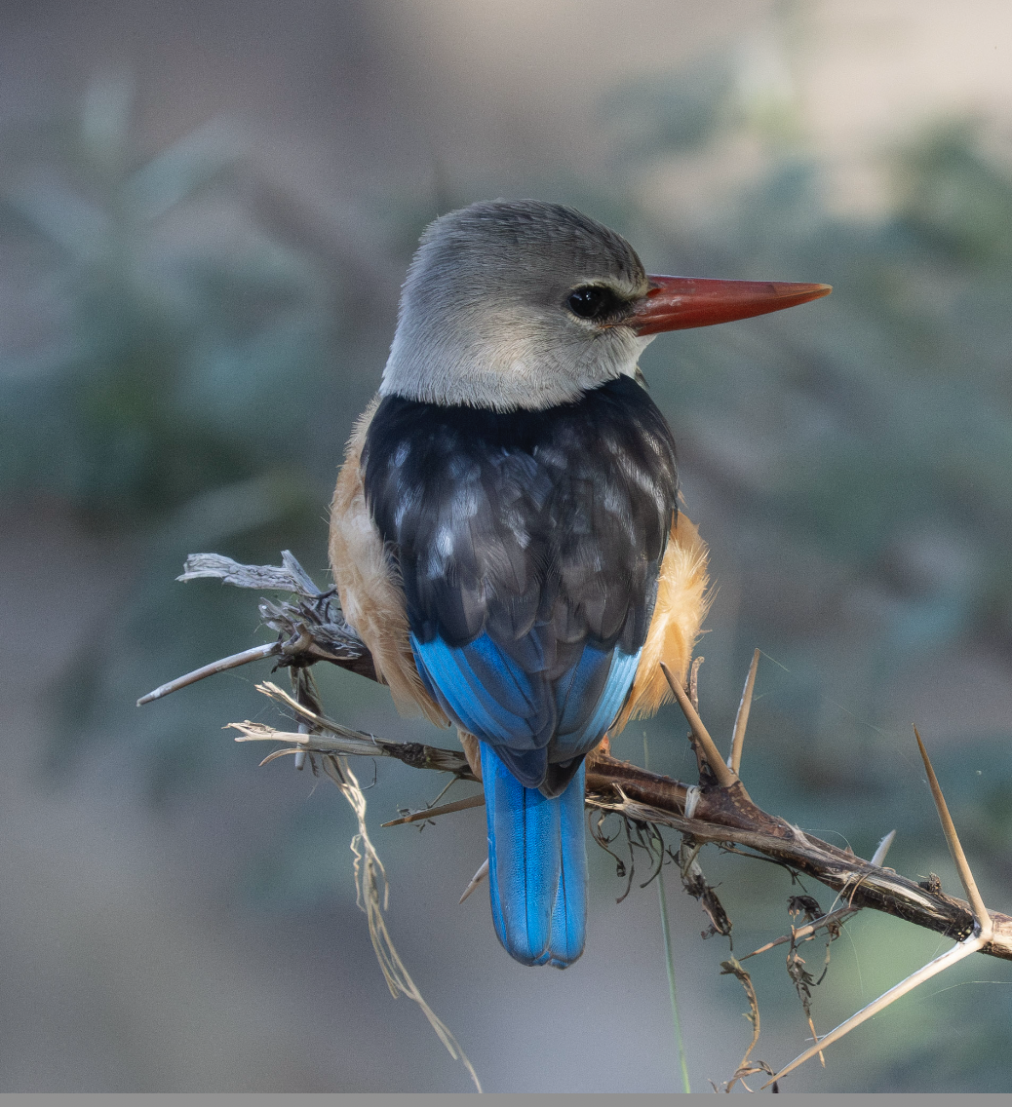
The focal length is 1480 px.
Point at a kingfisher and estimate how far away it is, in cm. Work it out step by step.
Pixel: (529, 521)
Endpoints: (519, 959), (535, 201)
Size in pixels = sqrt((535 - 519)^2 + (959 - 201)^2) = 758 px
Actual size: about 15.3 cm
Distance = focal length * actual size / size in pixels = 1480 * 15.3 / 758 = 29.9 cm
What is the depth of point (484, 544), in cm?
28.4
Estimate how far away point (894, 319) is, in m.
0.412
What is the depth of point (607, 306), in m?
0.317
